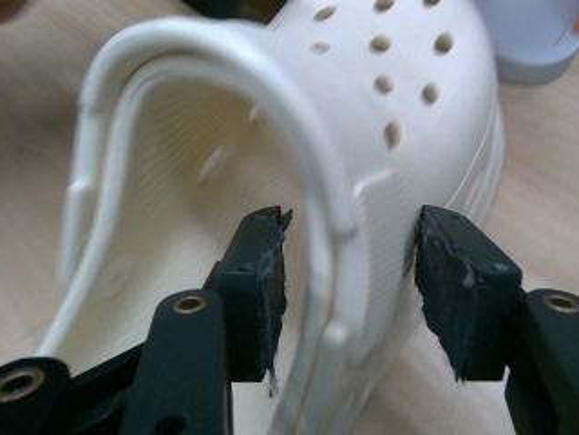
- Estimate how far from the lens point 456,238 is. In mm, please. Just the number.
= 79
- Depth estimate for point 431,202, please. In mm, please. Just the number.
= 100
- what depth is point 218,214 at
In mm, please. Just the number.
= 174
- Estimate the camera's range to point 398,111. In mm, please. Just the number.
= 99
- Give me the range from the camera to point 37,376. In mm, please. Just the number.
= 57
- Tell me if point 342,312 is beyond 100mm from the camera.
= no
